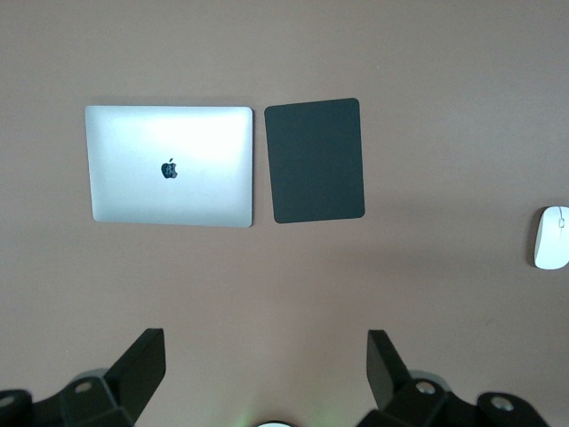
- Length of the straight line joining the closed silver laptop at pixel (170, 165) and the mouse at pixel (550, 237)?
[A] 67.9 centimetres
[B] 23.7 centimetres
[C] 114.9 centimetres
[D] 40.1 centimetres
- A
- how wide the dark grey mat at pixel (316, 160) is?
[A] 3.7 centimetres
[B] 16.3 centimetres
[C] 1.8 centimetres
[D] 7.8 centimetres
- B
